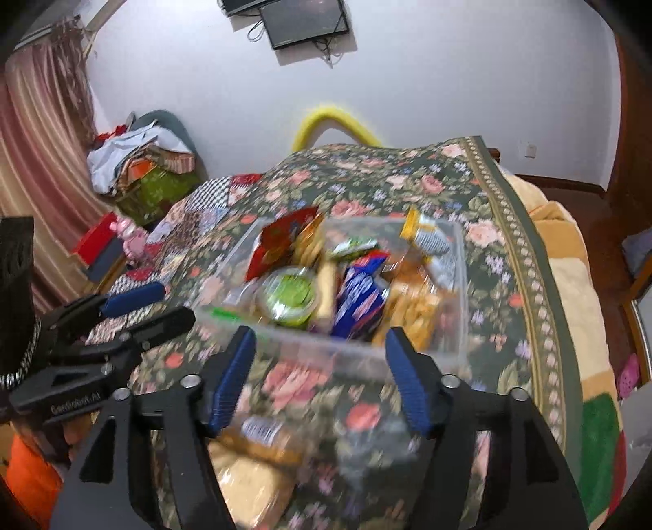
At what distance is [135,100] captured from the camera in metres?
1.099

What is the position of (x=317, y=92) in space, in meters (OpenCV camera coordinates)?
(-0.005, -0.931, 1.077)

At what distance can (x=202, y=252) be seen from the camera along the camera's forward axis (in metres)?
0.410

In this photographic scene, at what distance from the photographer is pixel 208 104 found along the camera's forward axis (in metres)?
1.164

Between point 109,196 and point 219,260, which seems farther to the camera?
point 109,196

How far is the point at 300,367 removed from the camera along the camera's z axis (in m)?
0.235

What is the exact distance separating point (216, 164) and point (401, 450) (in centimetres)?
175.2

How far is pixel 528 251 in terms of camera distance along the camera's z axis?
23.3 centimetres

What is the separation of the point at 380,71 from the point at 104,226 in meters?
1.460

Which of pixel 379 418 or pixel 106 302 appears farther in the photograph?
pixel 379 418

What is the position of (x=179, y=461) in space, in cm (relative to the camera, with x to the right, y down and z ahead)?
(-3.4, 4.7, 4.1)

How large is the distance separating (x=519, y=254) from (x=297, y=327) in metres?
0.277

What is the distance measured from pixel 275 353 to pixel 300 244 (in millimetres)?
114

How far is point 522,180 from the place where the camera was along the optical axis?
32.6cm

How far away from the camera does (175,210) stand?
99.1 centimetres

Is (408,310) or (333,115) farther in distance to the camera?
(333,115)

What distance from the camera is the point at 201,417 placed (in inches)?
2.37
